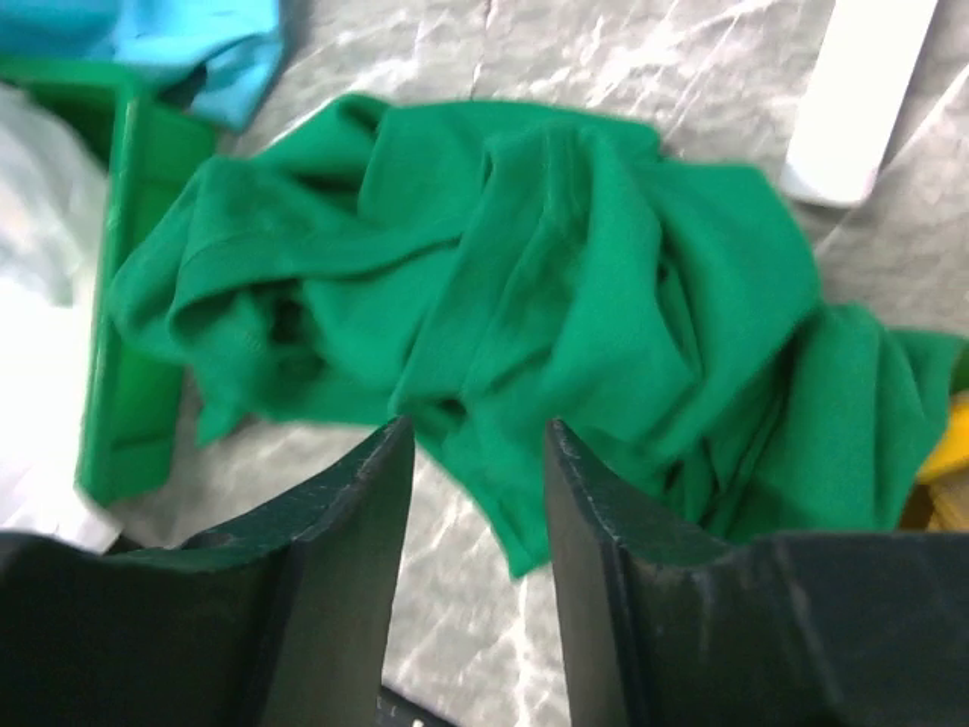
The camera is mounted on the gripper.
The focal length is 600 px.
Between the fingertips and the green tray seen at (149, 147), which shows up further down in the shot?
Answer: The fingertips.
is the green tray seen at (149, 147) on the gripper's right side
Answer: No.
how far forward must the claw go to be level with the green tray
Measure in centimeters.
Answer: 19.0 cm.
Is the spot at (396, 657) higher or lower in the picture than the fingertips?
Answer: Lower.
